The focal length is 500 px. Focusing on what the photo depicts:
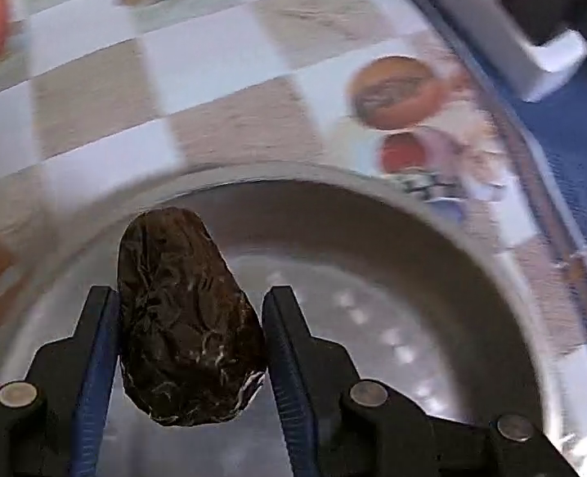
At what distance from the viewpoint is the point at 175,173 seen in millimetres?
224

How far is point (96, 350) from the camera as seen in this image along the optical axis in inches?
3.56

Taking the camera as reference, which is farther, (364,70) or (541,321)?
(364,70)

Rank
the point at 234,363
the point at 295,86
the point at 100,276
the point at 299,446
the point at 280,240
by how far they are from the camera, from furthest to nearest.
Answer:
the point at 295,86 > the point at 280,240 > the point at 100,276 > the point at 234,363 > the point at 299,446

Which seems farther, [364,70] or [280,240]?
[364,70]

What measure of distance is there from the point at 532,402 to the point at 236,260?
0.141 m

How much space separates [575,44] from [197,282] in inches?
9.88

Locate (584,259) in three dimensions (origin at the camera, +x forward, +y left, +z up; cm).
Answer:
(22.1, -14.7, -1.5)

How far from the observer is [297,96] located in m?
0.235

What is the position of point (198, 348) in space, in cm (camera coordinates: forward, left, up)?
(10.2, 1.9, -2.3)

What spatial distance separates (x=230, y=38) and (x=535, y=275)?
19.5cm

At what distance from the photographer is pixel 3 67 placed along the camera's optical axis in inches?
9.74

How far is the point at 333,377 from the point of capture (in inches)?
3.60

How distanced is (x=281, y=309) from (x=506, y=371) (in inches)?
5.19

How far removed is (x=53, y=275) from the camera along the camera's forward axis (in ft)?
0.604

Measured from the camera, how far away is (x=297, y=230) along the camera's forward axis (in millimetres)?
214

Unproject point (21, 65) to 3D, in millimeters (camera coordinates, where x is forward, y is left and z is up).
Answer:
(246, 155, 99)

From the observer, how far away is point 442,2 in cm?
27.0

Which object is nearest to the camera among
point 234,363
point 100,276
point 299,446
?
point 299,446

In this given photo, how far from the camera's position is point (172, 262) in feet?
0.363

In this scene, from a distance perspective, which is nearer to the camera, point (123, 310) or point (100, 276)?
point (123, 310)

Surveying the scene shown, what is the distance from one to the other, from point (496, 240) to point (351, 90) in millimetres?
101
